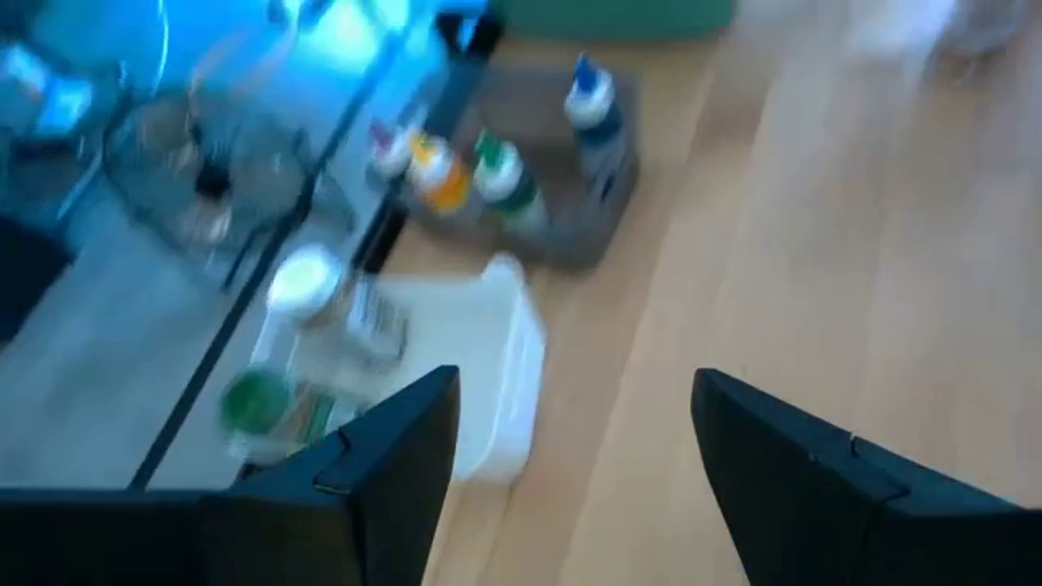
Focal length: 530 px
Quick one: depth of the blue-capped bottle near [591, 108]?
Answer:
The depth is 36.2 cm.
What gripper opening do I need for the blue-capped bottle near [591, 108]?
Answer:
Approximately 3.6 cm.
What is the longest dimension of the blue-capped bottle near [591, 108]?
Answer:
8.8 cm.
